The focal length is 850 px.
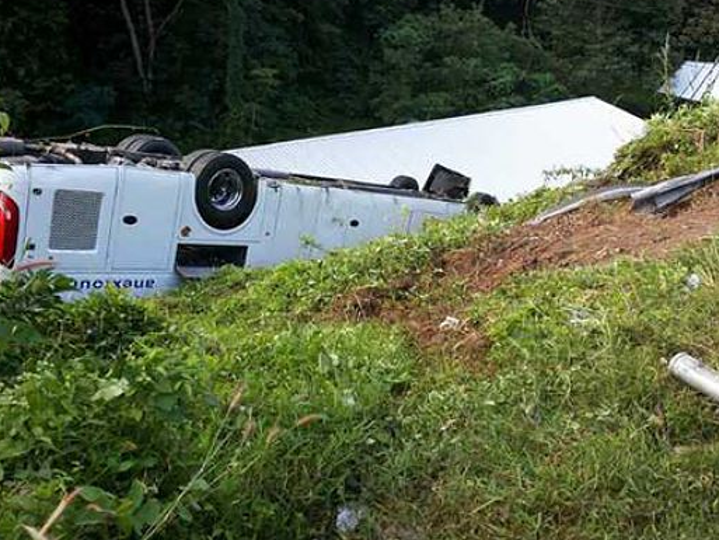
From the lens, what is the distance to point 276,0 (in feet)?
93.6

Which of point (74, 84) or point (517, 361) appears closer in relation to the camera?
point (517, 361)

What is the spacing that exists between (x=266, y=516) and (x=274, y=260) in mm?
6682

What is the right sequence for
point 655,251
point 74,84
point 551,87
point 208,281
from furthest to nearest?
point 551,87 → point 74,84 → point 208,281 → point 655,251

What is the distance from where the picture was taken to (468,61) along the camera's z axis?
26798mm

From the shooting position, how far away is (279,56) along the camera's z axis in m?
27.1

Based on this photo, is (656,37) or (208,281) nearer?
(208,281)

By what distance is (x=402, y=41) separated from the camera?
2738 centimetres

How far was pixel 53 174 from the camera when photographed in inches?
290

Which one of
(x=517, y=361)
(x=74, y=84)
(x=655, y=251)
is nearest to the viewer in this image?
(x=517, y=361)

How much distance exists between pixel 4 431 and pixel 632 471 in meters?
1.84

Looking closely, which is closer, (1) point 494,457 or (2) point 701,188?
(1) point 494,457

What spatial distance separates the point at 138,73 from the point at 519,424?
24403 mm

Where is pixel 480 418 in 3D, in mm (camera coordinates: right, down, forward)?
(439, 541, 3082)

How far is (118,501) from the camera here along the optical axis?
1970 millimetres

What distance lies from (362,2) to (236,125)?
37.0ft

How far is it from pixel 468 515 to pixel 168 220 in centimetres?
608

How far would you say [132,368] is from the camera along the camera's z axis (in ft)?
7.69

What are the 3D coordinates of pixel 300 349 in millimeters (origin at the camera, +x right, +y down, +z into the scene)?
(-252, 344, 3677)

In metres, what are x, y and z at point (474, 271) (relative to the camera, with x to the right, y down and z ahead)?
(0.70, 0.01, 5.13)

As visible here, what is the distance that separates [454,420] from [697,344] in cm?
105

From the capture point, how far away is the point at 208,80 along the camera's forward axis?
2546 cm

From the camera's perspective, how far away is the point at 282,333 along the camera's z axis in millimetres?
4105
